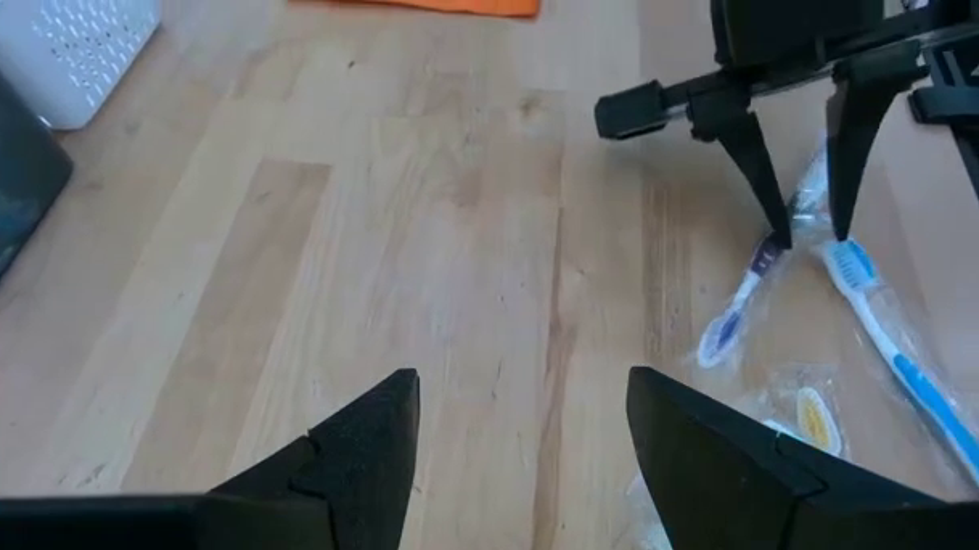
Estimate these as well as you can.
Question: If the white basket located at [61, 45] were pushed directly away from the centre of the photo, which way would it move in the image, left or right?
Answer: left

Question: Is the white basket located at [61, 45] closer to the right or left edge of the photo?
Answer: left

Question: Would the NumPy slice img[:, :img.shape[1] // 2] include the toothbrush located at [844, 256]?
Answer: no

